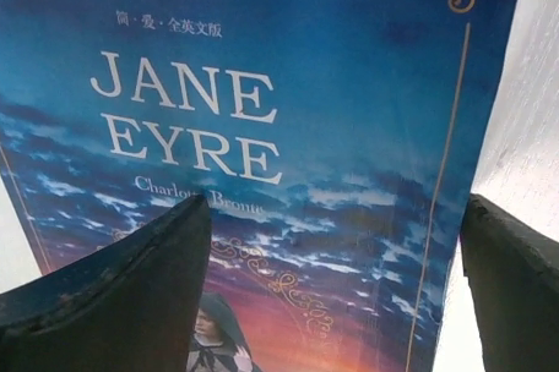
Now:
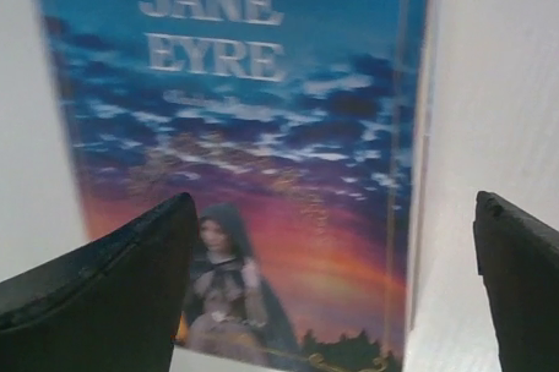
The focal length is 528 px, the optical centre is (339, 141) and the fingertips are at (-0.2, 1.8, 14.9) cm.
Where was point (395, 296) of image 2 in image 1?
out of view
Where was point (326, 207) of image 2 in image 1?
[332, 314]
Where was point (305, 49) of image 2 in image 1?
[311, 154]
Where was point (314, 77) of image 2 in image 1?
[322, 186]
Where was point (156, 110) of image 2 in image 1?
[122, 195]
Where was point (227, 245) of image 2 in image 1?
[215, 332]
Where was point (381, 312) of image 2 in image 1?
out of view
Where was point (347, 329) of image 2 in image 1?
out of view
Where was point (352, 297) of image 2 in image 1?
out of view
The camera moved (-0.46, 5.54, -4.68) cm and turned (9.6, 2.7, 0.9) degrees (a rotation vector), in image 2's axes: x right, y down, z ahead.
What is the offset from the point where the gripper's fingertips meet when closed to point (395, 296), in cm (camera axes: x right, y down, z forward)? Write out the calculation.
Match in image 1: out of view, so can't triangulate
Depth by eye ≈ 20.4 cm
Right of the camera = (x − centre x) × depth ÷ focal length = (395 − 339) × 20.4 ÷ 528 = 2.2 cm
Down from the camera = (y − centre y) × depth ÷ focal length = (296 − 141) × 20.4 ÷ 528 = 6.0 cm
From the fingertips = (right, down, depth) − fingertips = (2.2, 6.0, 20.4) − (-0.2, 1.8, 14.9) = (2.4, 4.2, 5.5) cm
Would the fingertips close on that exact spot? no
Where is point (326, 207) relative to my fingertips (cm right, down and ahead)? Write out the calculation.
Match in image 1: (332, 314)
Lens distortion: small
With the camera's turn undone = (332, 314) rotated by (-9.6, -2.7, -0.9) degrees = (309, 419)
Shift in y = 419 − 207 = 212 px
Pixels from centre = 419 − 141 = 278 px
Depth = (focal length × move down − pixels from centre × move ahead) ÷ shift = (528 × 5.54 − 278 × (-4.68)) ÷ 212 = (2925.12 − (-1301.04)) ÷ 212 = 4226.16 ÷ 212 = 19.9 cm
Right of the camera = (x − centre x) × depth ÷ focal length = (326 − 339) × 19.9 ÷ 528 = -0.5 cm
Down from the camera = (y − centre y) × depth ÷ focal length = (207 − 141) × 19.9 ÷ 528 = 2.5 cm
From the fingertips = (right, down, depth) − fingertips = (-0.5, 2.5, 19.9) − (-0.2, 1.8, 14.9) = (-0.3, 0.7, 5.0) cm
Would the fingertips close on that exact spot? no
